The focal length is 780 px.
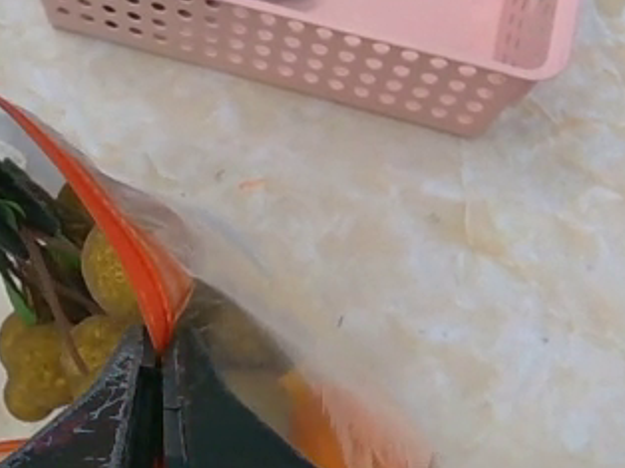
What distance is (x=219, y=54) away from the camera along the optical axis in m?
0.445

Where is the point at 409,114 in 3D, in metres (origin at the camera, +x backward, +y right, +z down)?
(-0.463, 0.054, -0.069)

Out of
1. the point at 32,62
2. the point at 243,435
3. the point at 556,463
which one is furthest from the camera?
the point at 32,62

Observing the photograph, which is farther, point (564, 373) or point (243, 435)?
point (564, 373)

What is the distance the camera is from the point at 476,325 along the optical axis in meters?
0.439

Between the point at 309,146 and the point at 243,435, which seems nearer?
the point at 243,435

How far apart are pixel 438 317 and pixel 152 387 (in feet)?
1.112

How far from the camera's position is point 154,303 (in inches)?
5.11

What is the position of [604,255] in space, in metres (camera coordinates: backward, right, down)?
(-0.466, 0.161, 0.012)

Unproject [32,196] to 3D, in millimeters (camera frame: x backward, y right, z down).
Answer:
(-203, -76, -10)

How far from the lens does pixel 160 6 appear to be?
0.413 meters

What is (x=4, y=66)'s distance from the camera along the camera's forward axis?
444 millimetres

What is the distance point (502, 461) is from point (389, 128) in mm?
193

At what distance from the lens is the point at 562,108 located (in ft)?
1.628

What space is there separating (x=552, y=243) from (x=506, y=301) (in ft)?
0.149

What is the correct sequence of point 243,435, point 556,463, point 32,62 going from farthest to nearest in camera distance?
point 32,62 → point 556,463 → point 243,435

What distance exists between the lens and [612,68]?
0.512m

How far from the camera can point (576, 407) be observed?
1.419 feet

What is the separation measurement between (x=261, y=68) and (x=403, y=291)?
149 mm

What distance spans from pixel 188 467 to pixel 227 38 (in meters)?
0.371

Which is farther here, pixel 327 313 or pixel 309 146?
pixel 309 146

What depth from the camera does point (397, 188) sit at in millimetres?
459

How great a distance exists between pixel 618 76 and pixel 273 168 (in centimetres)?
22.3
